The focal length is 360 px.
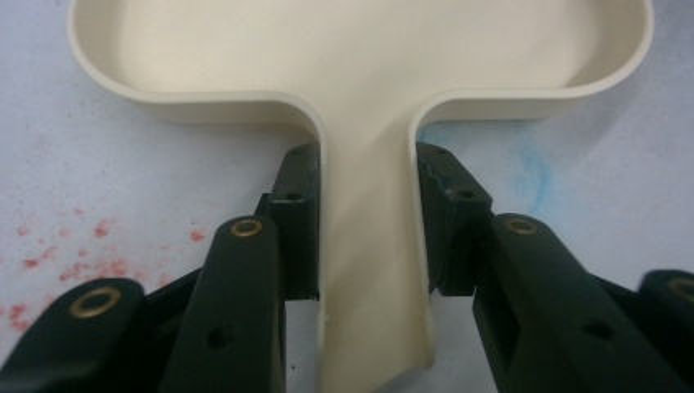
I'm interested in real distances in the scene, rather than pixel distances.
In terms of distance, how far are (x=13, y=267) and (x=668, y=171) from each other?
8.74 inches

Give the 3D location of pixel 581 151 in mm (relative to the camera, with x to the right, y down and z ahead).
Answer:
(81, -16, 122)

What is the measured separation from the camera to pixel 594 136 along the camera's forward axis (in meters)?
0.12

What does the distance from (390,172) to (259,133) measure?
0.05 m

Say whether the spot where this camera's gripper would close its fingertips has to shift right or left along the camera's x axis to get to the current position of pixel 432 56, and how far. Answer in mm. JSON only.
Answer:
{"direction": "right", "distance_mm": 22}

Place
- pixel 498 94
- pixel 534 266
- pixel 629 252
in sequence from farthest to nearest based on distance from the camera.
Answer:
pixel 629 252 > pixel 498 94 > pixel 534 266

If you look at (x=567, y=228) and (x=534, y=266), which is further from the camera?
(x=567, y=228)

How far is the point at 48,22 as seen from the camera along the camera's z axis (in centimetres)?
13.3

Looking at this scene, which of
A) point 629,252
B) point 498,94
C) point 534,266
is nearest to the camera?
point 534,266

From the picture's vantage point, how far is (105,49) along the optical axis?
107mm

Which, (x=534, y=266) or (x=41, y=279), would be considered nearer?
(x=534, y=266)

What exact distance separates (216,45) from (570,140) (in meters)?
0.12

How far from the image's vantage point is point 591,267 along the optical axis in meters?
0.12

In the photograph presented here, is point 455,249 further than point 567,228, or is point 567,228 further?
point 567,228

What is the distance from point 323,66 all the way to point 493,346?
90mm

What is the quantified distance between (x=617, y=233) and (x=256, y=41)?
135 mm

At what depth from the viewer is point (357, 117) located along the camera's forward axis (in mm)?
107

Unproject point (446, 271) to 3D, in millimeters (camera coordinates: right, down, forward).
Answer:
(22, 16, 77)

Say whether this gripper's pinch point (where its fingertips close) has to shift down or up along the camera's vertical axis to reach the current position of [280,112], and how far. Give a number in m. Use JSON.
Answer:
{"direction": "up", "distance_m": 0.018}

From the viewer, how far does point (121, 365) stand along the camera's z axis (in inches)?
1.86

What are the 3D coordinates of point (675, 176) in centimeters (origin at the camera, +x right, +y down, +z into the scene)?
(11.1, -0.7, 12.0)

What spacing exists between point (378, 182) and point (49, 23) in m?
0.14

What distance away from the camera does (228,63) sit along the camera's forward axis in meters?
0.11

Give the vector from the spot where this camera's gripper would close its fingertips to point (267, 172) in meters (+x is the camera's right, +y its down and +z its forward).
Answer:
(-0.032, -0.004, 0.014)

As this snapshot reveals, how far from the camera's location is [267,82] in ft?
0.36

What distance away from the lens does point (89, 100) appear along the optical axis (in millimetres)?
127

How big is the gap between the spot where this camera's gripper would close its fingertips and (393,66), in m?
0.04
